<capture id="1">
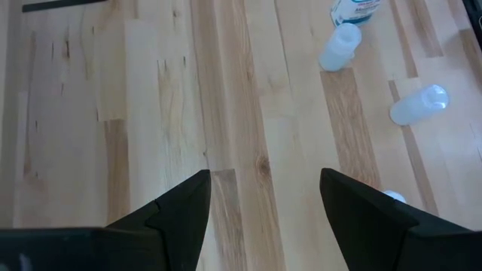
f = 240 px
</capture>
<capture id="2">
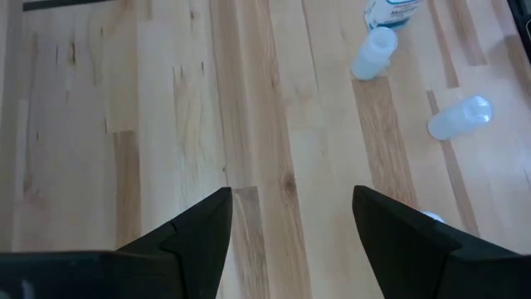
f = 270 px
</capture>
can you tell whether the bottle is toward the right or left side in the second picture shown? Right.
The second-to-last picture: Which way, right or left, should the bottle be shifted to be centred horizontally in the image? Left.
